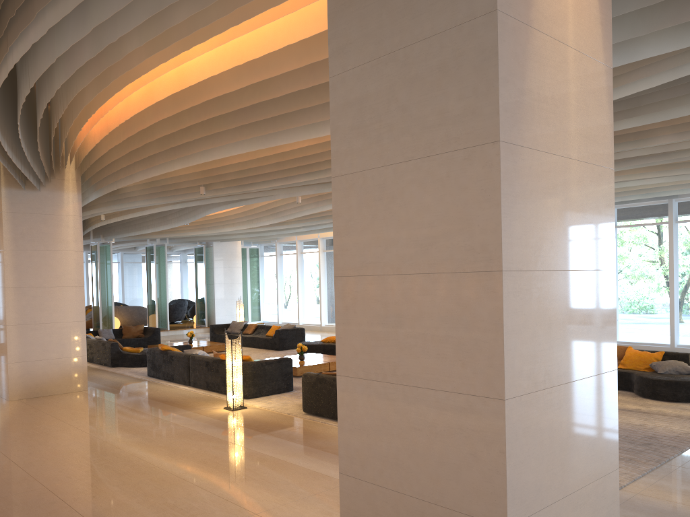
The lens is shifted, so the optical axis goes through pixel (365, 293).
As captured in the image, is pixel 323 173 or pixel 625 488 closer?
pixel 625 488

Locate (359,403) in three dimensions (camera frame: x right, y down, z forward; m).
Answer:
(-0.04, 0.68, 3.65)

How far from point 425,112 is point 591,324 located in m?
1.56

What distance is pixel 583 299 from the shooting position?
11.3 feet

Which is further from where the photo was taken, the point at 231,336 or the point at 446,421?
the point at 231,336

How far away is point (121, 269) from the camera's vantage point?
92.1 feet

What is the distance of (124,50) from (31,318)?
6.79m

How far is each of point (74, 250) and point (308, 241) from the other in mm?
12886

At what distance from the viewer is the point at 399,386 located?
3.40m

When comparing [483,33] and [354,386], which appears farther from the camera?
[354,386]

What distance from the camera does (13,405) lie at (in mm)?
9495

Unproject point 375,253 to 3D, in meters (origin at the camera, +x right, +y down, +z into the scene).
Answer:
(0.06, -0.23, 3.50)

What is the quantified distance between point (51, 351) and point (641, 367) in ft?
32.3

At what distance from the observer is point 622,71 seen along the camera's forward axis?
5.41 meters

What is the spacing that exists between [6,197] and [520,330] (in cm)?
976

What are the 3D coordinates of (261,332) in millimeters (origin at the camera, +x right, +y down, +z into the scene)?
(-3099, 1171, 17820)

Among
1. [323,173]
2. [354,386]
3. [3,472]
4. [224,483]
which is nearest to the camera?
[354,386]

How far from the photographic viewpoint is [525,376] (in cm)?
302

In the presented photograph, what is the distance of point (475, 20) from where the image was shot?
294 cm

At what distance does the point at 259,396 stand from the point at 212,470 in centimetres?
367

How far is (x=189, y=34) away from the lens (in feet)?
15.6

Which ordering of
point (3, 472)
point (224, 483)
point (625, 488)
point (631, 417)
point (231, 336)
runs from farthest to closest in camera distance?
point (231, 336), point (631, 417), point (3, 472), point (224, 483), point (625, 488)

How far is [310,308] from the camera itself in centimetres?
2313
